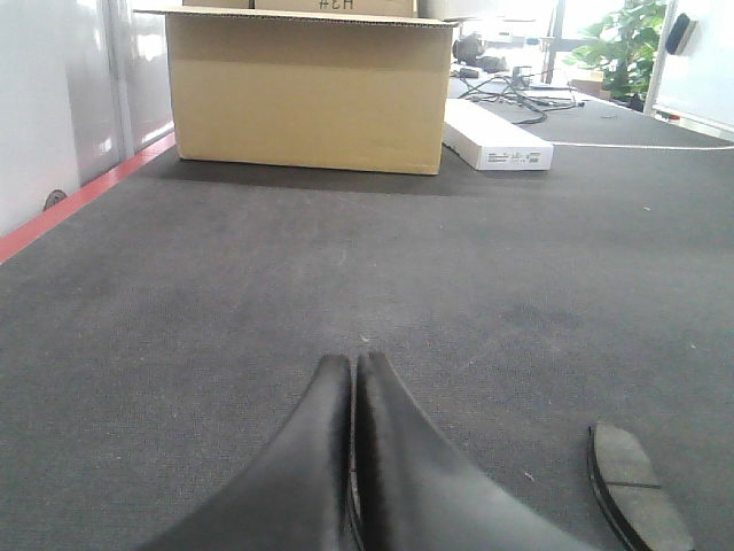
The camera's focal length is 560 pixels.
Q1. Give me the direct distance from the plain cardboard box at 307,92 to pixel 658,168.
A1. I get 27.5 inches.

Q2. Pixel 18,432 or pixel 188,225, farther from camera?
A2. Pixel 188,225 is more distant.

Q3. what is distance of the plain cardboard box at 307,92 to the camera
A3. The camera is 36.6 inches from the plain cardboard box at 307,92.

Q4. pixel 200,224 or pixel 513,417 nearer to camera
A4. It looks like pixel 513,417 is nearer.

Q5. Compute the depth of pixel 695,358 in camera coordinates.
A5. Its depth is about 18.4 inches.

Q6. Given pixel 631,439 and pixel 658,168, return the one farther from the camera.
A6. Pixel 658,168 lies farther out.

